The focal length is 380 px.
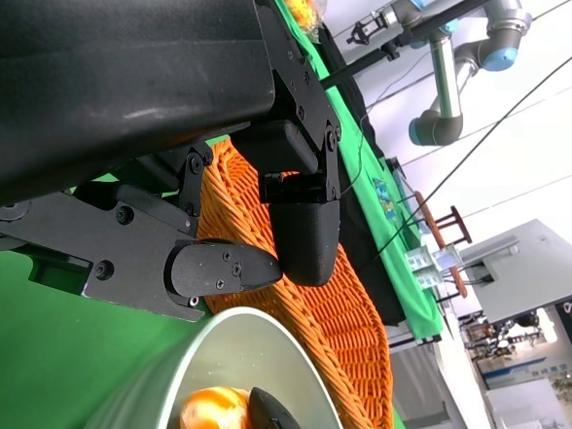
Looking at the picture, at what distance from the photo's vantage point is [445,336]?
1.164 m

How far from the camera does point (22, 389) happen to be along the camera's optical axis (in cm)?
17.6

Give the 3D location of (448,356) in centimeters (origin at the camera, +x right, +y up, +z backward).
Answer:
(47.5, -41.5, -110.7)

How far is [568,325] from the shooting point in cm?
534.5

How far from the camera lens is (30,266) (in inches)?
8.05

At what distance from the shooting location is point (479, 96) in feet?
5.355

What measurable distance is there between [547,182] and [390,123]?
2.383ft

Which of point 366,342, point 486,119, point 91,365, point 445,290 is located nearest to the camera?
point 91,365

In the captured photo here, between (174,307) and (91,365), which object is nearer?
(174,307)

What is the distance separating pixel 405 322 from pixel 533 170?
115.9 centimetres

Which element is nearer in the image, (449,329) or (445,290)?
(445,290)

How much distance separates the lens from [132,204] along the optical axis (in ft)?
0.327

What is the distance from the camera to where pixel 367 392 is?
0.384 m

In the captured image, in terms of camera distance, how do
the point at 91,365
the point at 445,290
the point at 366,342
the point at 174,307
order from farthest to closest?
the point at 445,290
the point at 366,342
the point at 91,365
the point at 174,307

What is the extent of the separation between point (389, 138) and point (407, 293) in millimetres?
1043

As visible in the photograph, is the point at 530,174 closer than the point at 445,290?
No

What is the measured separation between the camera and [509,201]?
5.653ft

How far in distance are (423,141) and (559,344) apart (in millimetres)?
5640

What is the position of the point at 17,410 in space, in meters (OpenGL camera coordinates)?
(-0.123, -0.090, -0.171)

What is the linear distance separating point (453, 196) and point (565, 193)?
1.507 ft

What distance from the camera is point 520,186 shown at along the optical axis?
1692 mm

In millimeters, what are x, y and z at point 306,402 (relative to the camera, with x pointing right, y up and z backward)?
(13, -121, -244)

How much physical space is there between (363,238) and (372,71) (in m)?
1.061
